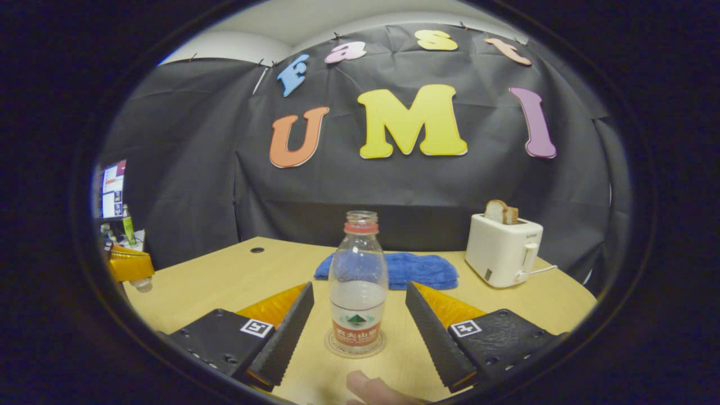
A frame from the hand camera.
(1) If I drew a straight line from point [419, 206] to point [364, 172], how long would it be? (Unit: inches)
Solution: 8.8 inches
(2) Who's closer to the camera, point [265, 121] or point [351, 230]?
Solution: Point [351, 230]
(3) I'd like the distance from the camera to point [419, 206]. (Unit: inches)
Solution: 21.2 inches
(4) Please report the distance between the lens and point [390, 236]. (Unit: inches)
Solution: 23.7 inches
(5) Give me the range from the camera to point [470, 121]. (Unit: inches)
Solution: 16.8 inches
